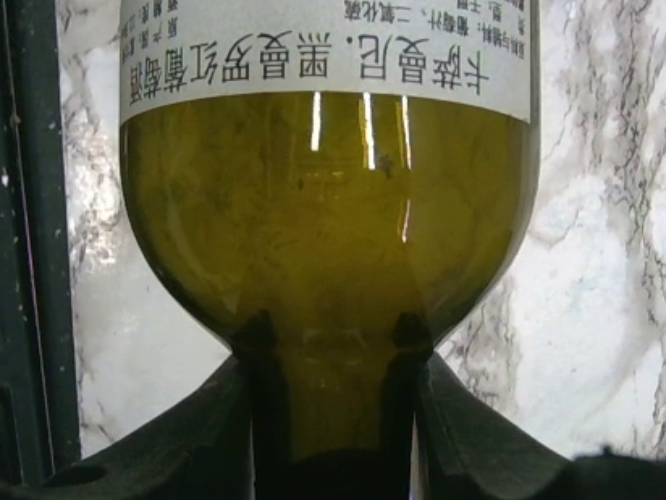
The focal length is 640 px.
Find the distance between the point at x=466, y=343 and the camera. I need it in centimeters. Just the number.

32.4

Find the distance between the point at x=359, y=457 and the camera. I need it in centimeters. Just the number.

10.6

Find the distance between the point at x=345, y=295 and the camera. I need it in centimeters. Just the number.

9.5

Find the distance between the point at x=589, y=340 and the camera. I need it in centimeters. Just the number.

33.3

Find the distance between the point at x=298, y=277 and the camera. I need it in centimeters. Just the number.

9.4

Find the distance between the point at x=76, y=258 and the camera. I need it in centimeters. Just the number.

28.6

